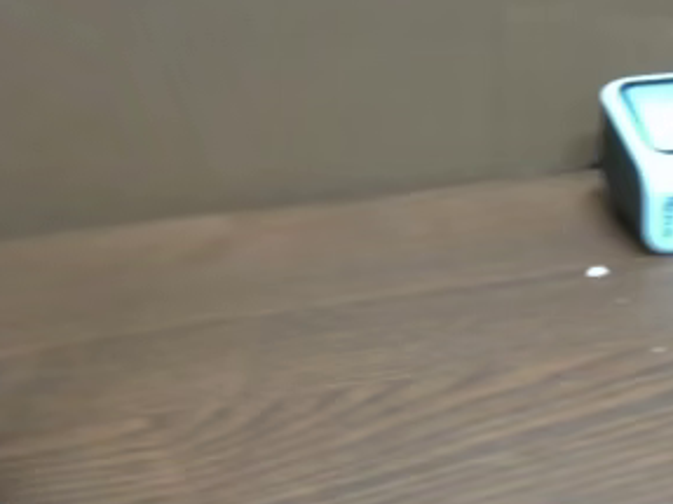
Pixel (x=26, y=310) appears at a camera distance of 20.8 inches.
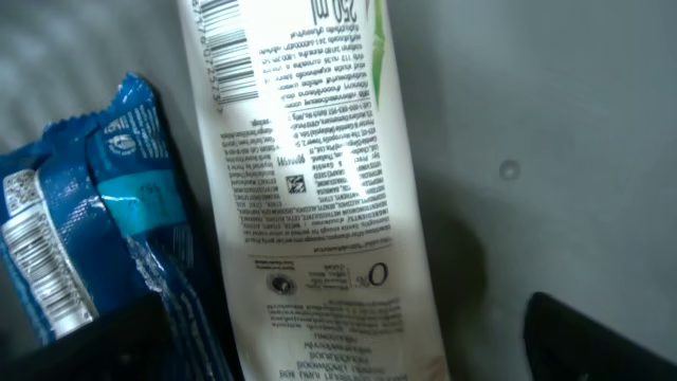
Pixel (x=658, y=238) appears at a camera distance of 4.6 inches.
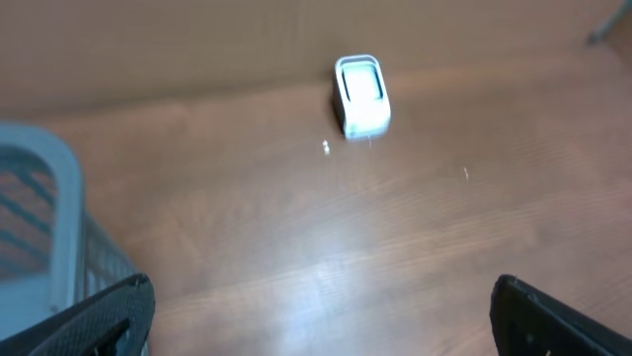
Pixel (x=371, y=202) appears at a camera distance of 22.4 inches.
